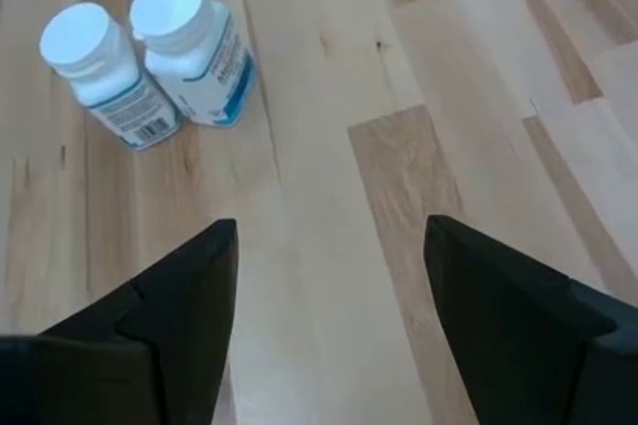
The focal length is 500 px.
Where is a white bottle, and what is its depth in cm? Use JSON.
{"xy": [85, 47], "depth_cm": 24.6}
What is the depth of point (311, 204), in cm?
27.0
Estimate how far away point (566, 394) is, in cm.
6.0
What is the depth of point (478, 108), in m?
0.271
